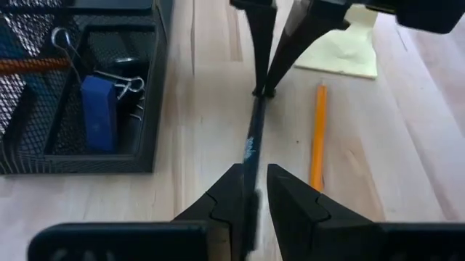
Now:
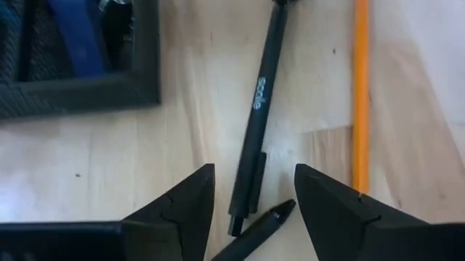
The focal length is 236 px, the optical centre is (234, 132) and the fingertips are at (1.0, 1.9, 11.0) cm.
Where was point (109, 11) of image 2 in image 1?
[123, 97]
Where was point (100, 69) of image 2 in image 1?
[109, 142]
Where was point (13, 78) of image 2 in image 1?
[42, 150]
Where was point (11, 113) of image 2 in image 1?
[28, 171]
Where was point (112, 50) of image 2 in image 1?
[120, 125]
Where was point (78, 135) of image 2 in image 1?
[79, 190]
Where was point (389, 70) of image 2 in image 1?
[340, 161]
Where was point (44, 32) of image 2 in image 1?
[71, 110]
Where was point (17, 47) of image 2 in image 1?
[50, 125]
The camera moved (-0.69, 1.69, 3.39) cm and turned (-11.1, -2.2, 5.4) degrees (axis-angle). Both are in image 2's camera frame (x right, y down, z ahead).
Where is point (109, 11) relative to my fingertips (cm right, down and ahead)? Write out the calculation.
Match in image 1: (123, 97)
Lens distortion: small
Without the rotation = (123, 97) rotated by (11.1, 2.2, -5.4) degrees = (124, 60)
Disparity in y = 60 - 11 = 49 px
Pixels from centre = 60 - 132 = -72 px
Depth = (focal length * move down - pixels from centre * move ahead) / disparity = (236 * 1.69 - (-72) * 3.39) / 49 = (398.84 - (-244.08)) / 49 = 642.92 / 49 = 13.1 cm
Right of the camera = (x - centre x) * depth / focal length = (109 - 234) * 13.1 / 236 = -6.9 cm
Down from the camera = (y - centre y) * depth / focal length = (11 - 132) * 13.1 / 236 = -6.7 cm
From the fingertips = (right, down, depth) - fingertips = (-6.9, -6.7, 13.1) - (1.0, 1.9, 11.0) = (-7.9, -8.6, 2.1) cm
Would closing now pinch that exact spot? no
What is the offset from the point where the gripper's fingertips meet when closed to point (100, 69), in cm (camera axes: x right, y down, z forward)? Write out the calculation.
Match in image 1: (109, 142)
Lens distortion: small
Without the rotation = (109, 142) rotated by (11.1, 2.2, -5.4) degrees = (119, 108)
Disparity in y = 108 - 69 = 39 px
Pixels from centre = 108 - 132 = -24 px
Depth = (focal length * move down - pixels from centre * move ahead) / disparity = (236 * 1.69 - (-24) * 3.39) / 39 = (398.84 - (-81.36)) / 39 = 480.2 / 39 = 12.3 cm
Right of the camera = (x - centre x) * depth / focal length = (100 - 234) * 12.3 / 236 = -7.0 cm
Down from the camera = (y - centre y) * depth / focal length = (69 - 132) * 12.3 / 236 = -3.3 cm
From the fingertips = (right, down, depth) - fingertips = (-7.0, -3.3, 12.3) - (1.0, 1.9, 11.0) = (-8.0, -5.2, 1.3) cm
Would closing now pinch that exact spot? no
